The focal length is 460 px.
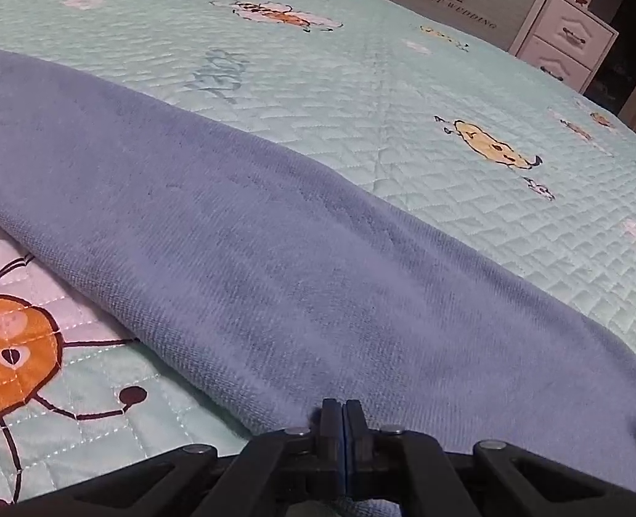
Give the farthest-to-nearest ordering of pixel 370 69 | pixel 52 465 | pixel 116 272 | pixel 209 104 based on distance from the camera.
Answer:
pixel 370 69
pixel 209 104
pixel 116 272
pixel 52 465

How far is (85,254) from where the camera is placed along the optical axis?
0.157 metres

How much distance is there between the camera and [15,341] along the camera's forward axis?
13.0 cm

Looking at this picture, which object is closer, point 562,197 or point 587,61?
point 562,197

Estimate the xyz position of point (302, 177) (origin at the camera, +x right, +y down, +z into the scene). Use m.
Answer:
(-0.008, -0.042, 0.237)

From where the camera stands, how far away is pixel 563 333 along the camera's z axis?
0.221 m

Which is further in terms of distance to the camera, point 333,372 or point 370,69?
point 370,69

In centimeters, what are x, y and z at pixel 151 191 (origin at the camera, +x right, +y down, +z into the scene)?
(-7.6, -3.1, 19.8)

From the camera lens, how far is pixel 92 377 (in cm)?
13.2

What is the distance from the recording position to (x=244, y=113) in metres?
0.300

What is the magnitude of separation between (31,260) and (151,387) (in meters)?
0.076

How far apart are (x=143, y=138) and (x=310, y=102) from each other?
160mm

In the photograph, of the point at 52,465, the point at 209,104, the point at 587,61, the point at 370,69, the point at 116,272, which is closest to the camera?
the point at 52,465

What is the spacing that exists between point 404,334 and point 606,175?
1.842 ft

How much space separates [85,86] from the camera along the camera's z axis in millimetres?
248

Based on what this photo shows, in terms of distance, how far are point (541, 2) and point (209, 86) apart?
208.6 cm

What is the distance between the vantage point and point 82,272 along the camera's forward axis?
15.2 cm

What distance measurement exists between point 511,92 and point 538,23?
1544 mm

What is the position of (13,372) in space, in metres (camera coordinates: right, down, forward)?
(-0.099, 0.034, 0.122)

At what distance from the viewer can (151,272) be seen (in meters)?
0.160

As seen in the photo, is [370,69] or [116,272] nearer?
[116,272]

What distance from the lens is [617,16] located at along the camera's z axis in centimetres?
327.8

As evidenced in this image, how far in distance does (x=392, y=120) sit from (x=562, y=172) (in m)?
0.237
